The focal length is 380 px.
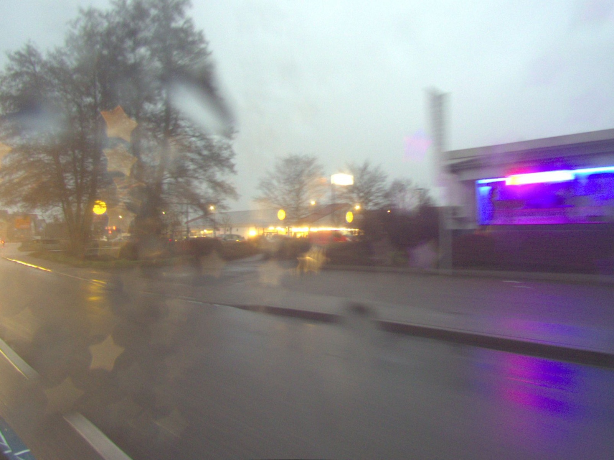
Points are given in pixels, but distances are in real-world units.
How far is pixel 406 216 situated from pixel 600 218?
19.9ft

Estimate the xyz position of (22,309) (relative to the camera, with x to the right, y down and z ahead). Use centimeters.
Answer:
(-603, 163, 794)

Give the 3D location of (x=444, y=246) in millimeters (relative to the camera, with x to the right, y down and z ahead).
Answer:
(4849, 565, 13649)

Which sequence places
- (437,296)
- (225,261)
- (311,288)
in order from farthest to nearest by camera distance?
(225,261)
(311,288)
(437,296)

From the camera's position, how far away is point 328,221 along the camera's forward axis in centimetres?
1724

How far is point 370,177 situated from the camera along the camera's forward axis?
3434 centimetres

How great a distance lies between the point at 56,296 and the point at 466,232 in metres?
13.9

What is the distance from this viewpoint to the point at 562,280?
1093 cm

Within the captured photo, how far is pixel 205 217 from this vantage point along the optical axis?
20.8m

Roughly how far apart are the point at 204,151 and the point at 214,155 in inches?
106

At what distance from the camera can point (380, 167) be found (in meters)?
33.7

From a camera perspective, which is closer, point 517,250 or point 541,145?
point 517,250

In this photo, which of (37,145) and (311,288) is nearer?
(311,288)

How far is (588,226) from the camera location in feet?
41.7

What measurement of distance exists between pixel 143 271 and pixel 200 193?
23.9 feet

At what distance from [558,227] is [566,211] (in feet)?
1.98

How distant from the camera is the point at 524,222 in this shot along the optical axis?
14.4 meters

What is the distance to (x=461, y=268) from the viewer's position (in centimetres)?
1272

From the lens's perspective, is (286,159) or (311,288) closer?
(311,288)

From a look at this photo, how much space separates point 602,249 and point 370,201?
23.8 meters

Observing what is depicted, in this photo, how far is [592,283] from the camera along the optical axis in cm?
1048

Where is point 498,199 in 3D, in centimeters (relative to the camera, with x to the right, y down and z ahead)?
(708, -109, 1443)

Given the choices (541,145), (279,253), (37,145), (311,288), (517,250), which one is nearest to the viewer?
(311,288)
